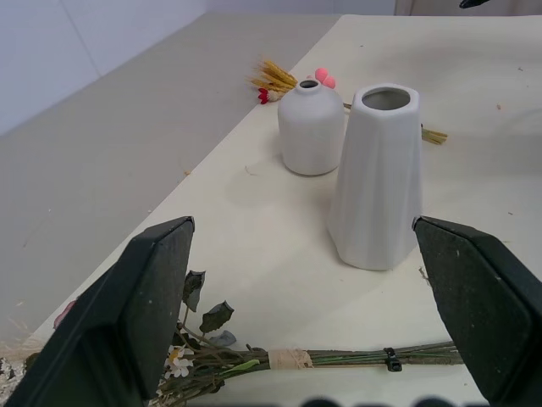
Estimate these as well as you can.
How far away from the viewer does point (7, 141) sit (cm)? ~55.4 centimetres
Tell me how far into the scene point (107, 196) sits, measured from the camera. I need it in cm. ~41.1 centimetres
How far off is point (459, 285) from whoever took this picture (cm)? ~8.0 centimetres
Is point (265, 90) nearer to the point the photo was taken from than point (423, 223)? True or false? false
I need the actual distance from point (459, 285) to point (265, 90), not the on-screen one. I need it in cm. ~47.8 centimetres
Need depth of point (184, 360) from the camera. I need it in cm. ~22.6 centimetres
